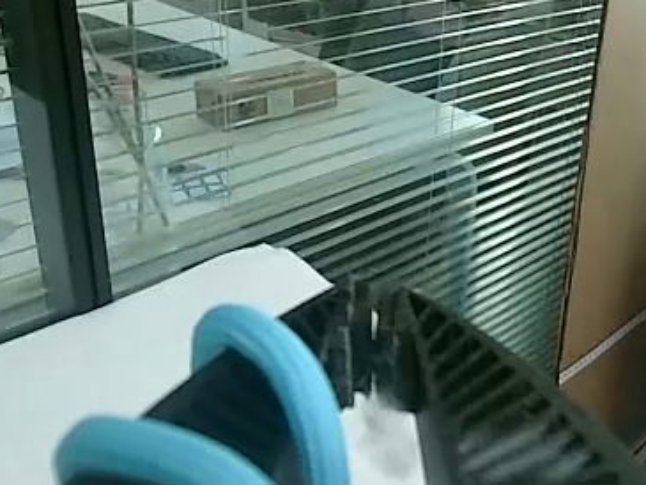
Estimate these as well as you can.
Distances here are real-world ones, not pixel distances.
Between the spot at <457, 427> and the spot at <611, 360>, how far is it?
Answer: Straight line: 1415mm.
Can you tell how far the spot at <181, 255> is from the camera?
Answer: Somewhere near 804mm.
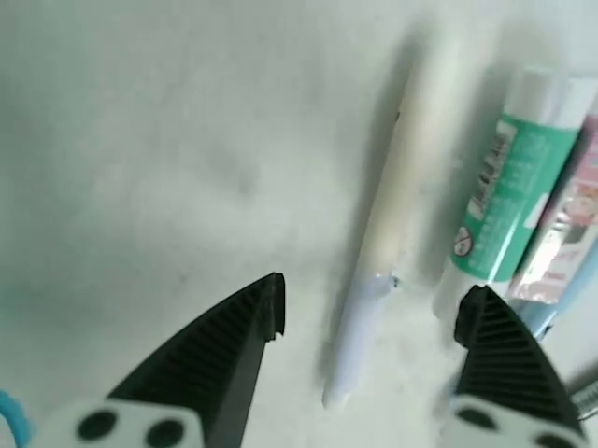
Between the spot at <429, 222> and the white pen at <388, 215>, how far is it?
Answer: Straight line: 15mm.
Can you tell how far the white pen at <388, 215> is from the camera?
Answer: Somewhere near 145mm.
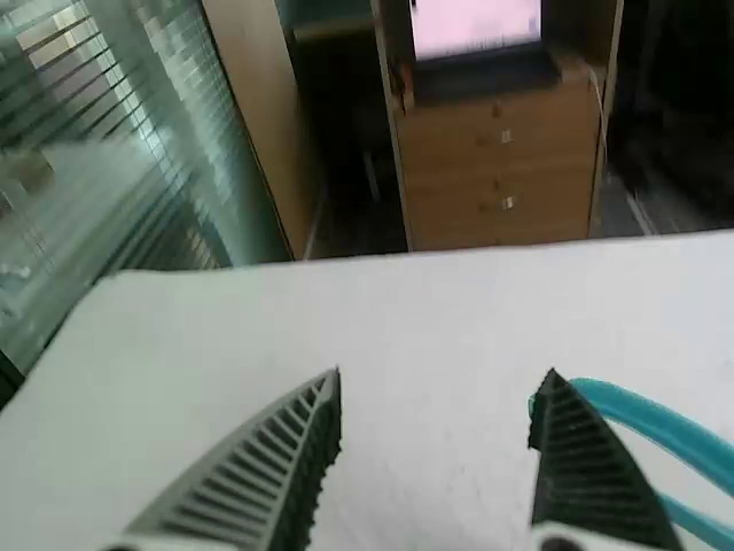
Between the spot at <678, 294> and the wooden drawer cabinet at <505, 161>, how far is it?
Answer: Straight line: 841mm.
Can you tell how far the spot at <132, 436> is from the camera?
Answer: Somewhere near 487mm.
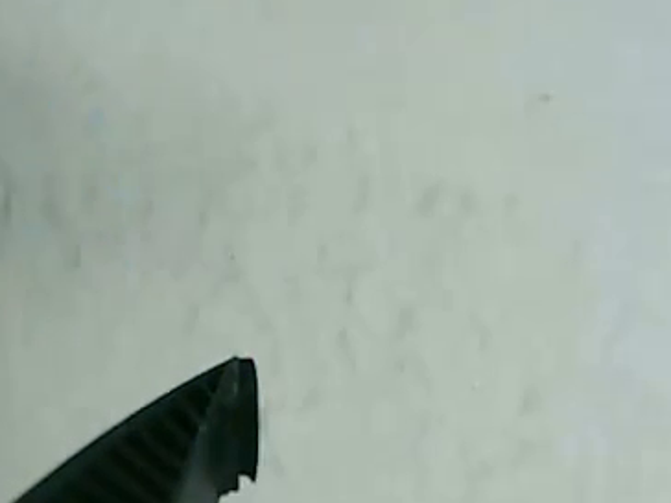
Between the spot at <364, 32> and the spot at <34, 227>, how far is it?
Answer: Straight line: 169mm.
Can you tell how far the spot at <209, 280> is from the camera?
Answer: Somewhere near 336mm.
